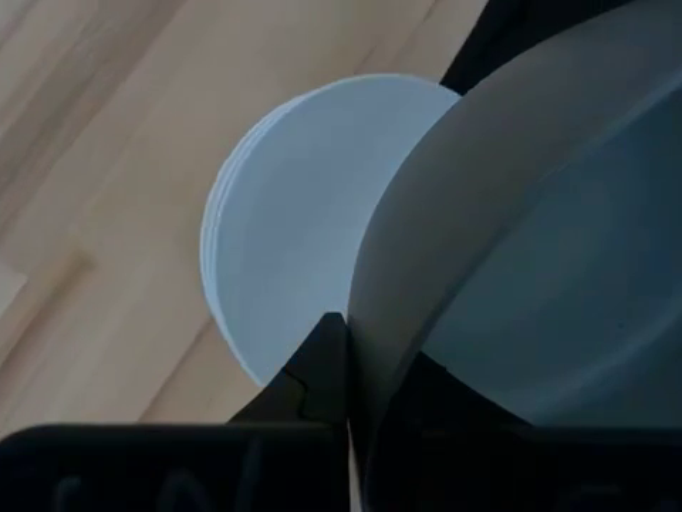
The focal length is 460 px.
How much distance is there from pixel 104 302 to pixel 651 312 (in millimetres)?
249

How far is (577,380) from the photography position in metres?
0.154

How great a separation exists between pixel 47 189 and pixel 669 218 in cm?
26.3

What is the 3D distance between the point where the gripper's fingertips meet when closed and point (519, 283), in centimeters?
6.0

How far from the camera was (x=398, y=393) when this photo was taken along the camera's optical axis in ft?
0.228

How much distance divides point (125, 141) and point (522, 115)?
0.218m

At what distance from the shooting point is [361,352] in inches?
3.34

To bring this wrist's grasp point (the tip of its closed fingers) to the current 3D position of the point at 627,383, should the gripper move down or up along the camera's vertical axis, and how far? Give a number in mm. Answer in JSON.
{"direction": "down", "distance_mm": 21}

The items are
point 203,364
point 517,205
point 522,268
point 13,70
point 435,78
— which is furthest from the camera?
point 435,78

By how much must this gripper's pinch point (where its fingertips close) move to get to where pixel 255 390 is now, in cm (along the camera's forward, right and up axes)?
(18.3, -5.9, -6.6)

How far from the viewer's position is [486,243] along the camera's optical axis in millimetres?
66

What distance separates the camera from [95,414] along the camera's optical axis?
255 mm

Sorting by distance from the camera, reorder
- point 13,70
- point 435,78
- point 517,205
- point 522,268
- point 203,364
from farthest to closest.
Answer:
point 435,78
point 203,364
point 13,70
point 522,268
point 517,205

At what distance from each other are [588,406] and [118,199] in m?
0.232

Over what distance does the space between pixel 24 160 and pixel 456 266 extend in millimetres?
236

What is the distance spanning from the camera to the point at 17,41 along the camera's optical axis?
0.690 feet

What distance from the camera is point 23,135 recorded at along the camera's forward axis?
21.8 centimetres

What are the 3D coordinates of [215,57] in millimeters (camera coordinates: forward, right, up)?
(248, -69, 109)

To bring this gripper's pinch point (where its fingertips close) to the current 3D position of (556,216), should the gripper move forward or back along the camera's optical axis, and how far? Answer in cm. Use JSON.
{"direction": "forward", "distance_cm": 2.4}

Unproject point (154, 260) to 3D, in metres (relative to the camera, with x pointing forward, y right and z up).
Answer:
(0.254, -0.106, -0.003)

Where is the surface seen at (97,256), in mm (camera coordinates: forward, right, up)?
(241, -132, 0)

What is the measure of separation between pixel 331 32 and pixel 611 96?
0.238 m

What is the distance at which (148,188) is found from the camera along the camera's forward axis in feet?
0.807

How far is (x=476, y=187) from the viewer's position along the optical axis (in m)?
0.076

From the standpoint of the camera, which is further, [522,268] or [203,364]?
[203,364]

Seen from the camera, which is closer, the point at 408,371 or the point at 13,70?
the point at 408,371

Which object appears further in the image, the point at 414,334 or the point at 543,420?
the point at 543,420
